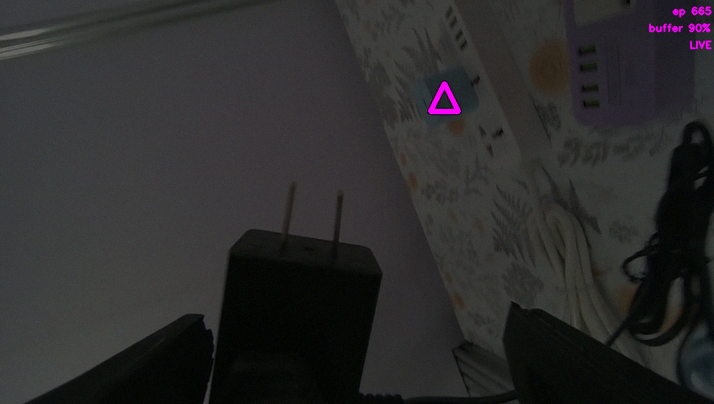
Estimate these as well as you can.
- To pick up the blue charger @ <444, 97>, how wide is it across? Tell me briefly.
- The true width of the blue charger @ <444, 97> is 5.2 cm.
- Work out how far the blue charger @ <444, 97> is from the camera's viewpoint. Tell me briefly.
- The blue charger @ <444, 97> sits 30.9 cm from the camera.
